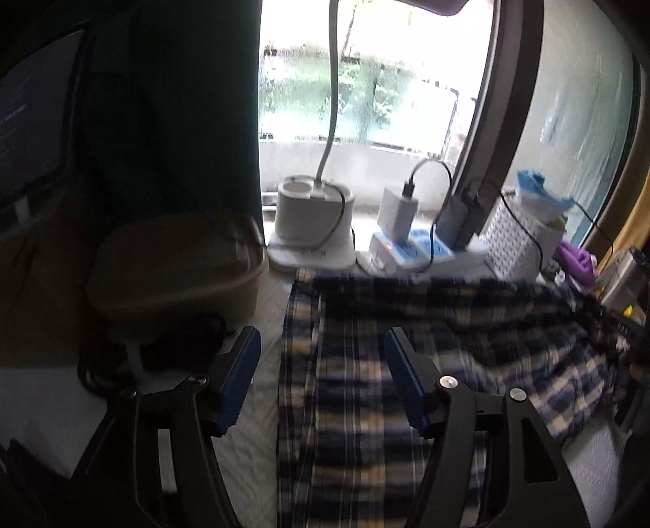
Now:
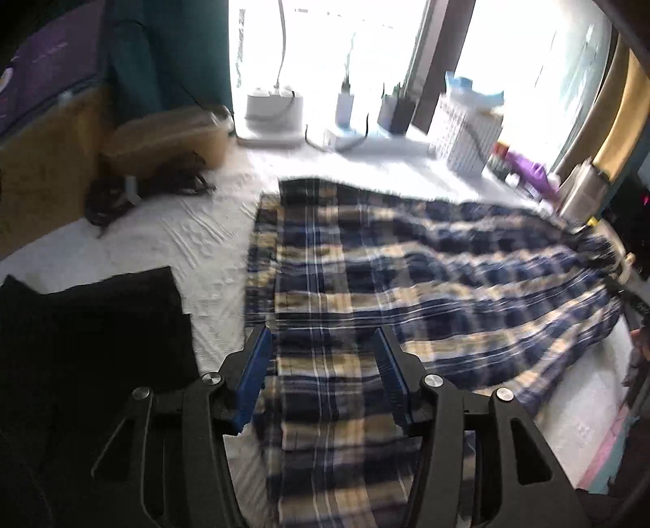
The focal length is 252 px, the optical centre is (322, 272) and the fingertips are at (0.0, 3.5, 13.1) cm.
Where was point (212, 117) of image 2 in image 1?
[237, 251]
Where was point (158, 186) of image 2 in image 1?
[169, 358]
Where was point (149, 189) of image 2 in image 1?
[157, 360]
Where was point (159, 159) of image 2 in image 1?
[169, 321]
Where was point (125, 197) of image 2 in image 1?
[127, 366]
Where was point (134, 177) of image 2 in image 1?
[137, 344]
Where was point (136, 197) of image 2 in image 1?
[141, 369]
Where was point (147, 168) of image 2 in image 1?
[153, 329]
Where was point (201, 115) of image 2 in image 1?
[222, 247]
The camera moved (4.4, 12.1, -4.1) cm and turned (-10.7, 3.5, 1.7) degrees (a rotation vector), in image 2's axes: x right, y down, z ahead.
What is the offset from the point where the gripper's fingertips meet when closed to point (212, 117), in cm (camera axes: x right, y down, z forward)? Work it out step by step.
Same point in image 1: (237, 251)
Lens distortion: too large to triangulate
Depth ≈ 21.7 cm
Right of the camera ≈ -12.0 cm
Down from the camera ≈ -16.9 cm
From the fingertips = (right, down, depth) - fingertips = (-12.0, -16.9, 21.7) - (0.0, 3.5, 13.1) = (-12.0, -20.4, 8.6) cm
Between the fingers? no
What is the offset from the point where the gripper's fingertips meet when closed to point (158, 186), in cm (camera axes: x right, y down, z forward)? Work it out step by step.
Same point in image 1: (169, 358)
Lens distortion: too large to triangulate
Depth ≈ 19.8 cm
Right of the camera ≈ -16.1 cm
Down from the camera ≈ -8.5 cm
From the fingertips = (right, down, depth) - fingertips = (-16.1, -8.5, 19.8) - (0.0, 3.5, 13.1) = (-16.1, -12.0, 6.7) cm
Between the fingers? no
